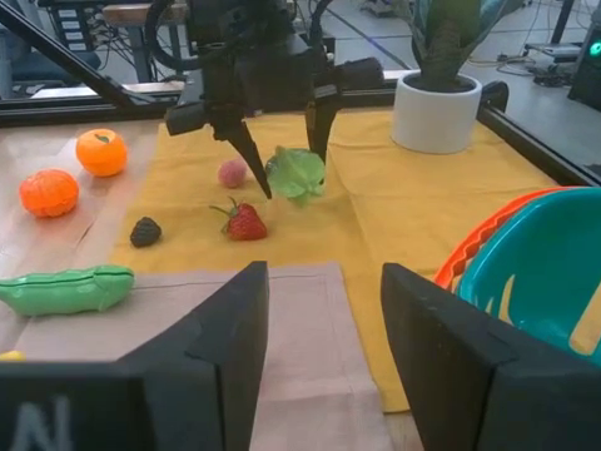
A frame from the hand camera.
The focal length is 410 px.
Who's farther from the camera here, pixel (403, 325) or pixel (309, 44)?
pixel (309, 44)
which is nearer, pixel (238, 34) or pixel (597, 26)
pixel (238, 34)
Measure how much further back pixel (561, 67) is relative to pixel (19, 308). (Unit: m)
3.134 m
